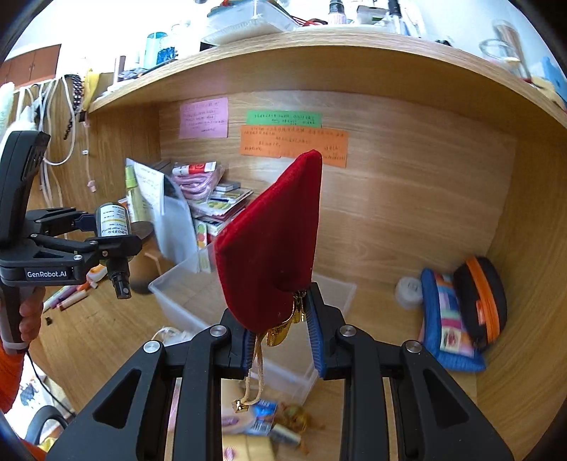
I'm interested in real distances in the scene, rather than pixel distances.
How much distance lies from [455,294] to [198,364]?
1.271ft

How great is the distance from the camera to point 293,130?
0.352m

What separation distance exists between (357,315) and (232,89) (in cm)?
45.1

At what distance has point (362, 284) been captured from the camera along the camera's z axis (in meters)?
0.405

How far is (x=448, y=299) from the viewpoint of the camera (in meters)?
0.261

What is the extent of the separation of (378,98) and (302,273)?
32.4 cm

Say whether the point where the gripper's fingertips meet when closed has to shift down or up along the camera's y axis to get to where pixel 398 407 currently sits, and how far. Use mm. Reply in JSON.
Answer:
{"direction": "down", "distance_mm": 22}

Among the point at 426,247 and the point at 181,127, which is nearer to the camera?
the point at 426,247

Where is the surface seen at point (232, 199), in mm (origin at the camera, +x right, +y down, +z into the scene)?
(-86, -65, 385)

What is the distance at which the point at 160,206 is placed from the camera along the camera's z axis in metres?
0.312

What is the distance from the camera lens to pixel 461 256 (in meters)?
0.308

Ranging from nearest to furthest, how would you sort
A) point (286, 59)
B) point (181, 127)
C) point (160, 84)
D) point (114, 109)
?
point (286, 59)
point (160, 84)
point (114, 109)
point (181, 127)

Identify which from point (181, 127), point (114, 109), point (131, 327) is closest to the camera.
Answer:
point (131, 327)

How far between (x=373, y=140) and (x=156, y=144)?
1.682ft

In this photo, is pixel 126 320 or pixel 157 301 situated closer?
pixel 126 320

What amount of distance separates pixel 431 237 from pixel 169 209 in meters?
0.495

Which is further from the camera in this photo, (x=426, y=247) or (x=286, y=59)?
(x=426, y=247)

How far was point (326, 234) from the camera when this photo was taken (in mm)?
417

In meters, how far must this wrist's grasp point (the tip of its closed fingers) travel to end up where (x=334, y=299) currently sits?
0.211

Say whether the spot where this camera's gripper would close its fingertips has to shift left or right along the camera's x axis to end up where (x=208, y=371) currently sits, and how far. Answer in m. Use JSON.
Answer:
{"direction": "left", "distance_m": 0.023}

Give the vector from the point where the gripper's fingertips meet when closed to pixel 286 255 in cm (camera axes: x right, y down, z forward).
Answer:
(0.1, -2.9, -4.6)

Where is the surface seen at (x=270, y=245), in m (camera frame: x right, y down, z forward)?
(-0.003, 0.003, 0.074)

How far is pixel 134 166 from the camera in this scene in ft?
1.160

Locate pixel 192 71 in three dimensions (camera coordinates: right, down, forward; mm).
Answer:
(-100, -188, 183)

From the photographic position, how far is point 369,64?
152 mm

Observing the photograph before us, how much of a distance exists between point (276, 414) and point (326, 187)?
1.174 ft

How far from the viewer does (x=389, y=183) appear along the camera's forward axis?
328 mm
